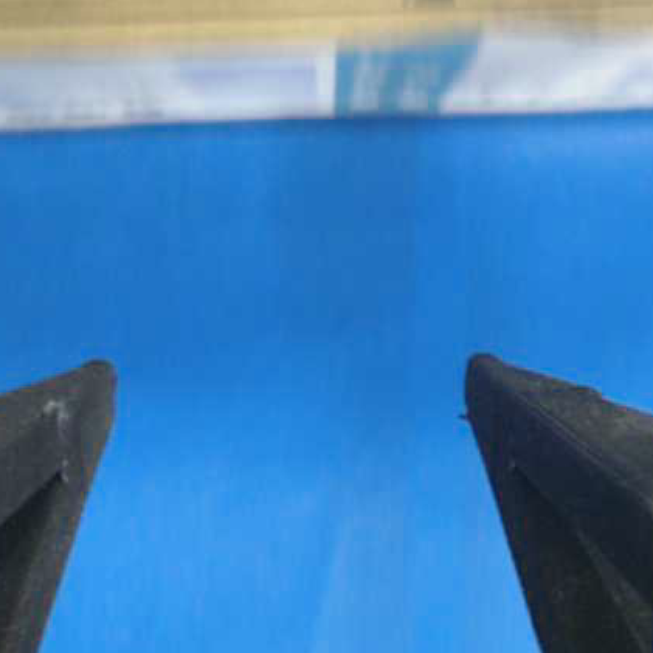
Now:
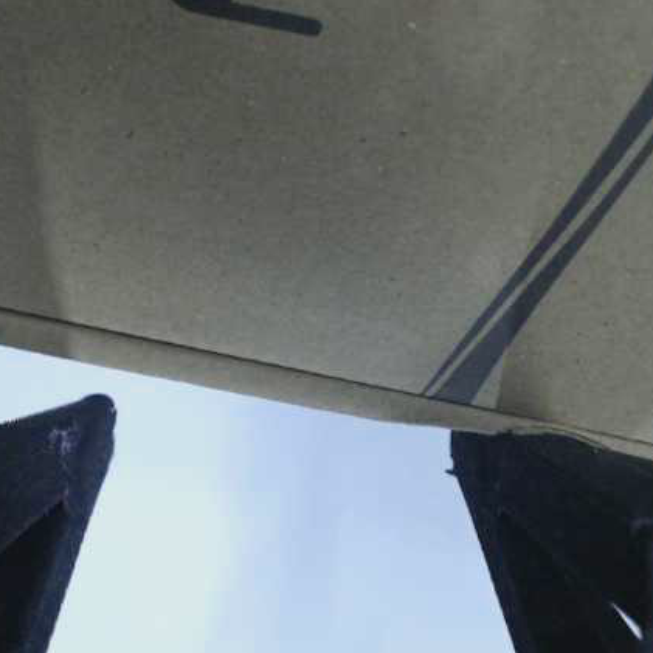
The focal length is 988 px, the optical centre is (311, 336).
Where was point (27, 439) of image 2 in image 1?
on the gripper
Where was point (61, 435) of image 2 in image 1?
on the gripper
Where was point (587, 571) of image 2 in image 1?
on the gripper
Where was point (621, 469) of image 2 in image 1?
on the gripper
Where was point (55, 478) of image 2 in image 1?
on the gripper
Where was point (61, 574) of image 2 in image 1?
on the gripper
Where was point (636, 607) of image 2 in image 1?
on the gripper
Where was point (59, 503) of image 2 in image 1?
on the gripper
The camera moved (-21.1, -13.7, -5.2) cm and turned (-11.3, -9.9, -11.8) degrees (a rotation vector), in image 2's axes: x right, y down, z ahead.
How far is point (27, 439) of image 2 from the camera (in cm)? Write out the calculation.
In image 1: it moves with the camera, so can't triangulate
Estimated depth ~ 12.7 cm
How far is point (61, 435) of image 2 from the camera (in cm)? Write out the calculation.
In image 1: it moves with the camera, so can't triangulate
Estimated depth ~ 13.6 cm
